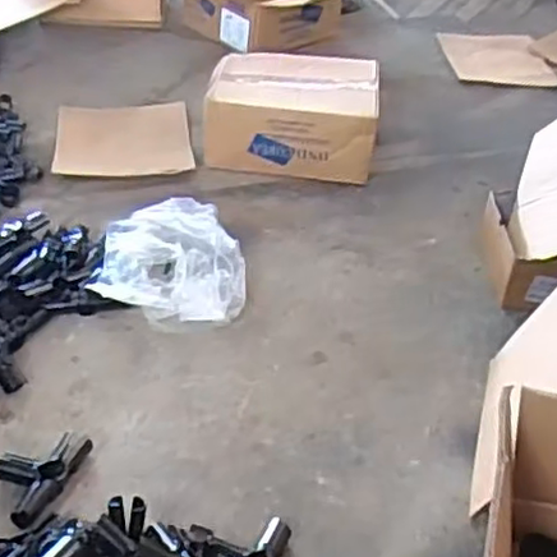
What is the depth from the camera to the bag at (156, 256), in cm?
129.2
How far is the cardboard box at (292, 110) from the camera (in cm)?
165.9
